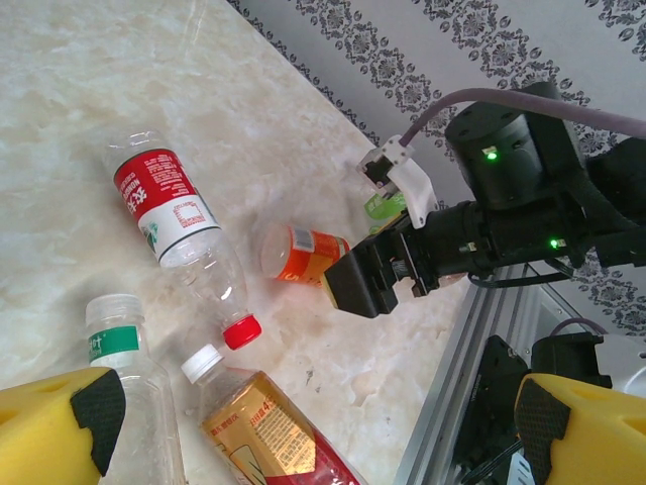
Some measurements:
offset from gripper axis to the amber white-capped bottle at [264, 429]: 1.5 inches left; 6.8 inches down.
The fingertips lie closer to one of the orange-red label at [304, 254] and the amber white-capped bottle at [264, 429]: the amber white-capped bottle.
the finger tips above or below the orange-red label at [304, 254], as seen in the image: Below.
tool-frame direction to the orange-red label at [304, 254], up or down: Down.
